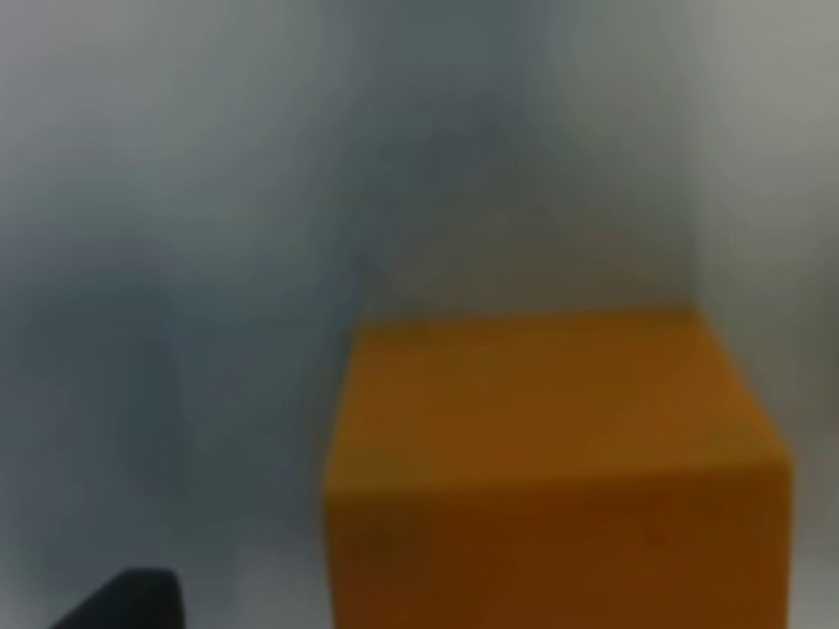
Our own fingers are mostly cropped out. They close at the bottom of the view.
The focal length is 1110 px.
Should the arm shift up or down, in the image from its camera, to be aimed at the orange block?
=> Up
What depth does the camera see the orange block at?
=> 9.5 cm
